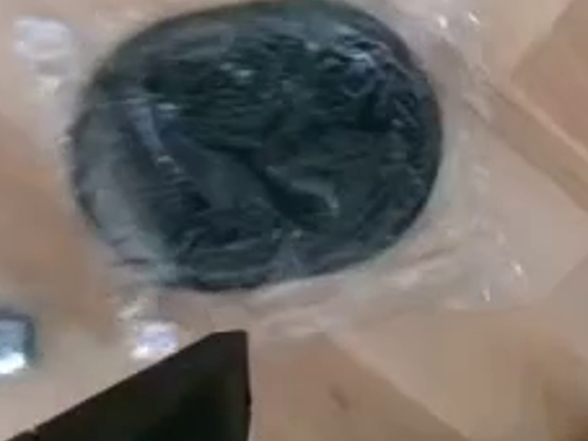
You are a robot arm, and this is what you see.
1. Where along the depth axis is the point at (x=361, y=312), counting from the camera (centimeters)?
It's 23.4cm away.
2. How long would a straight line from the point at (x=151, y=73) to the point at (x=255, y=107) be (centimeters)?
About 2.7cm apart.
3. So how far away from us is the point at (x=224, y=206) in this picture (centimeters)?
Approximately 22.7cm.
4. What's the camera depth reading for the point at (x=138, y=341) (centimeters)?
Around 23.9cm.
5. The point at (x=498, y=325) is how far from the camera (centimeters)?
About 23.2cm.
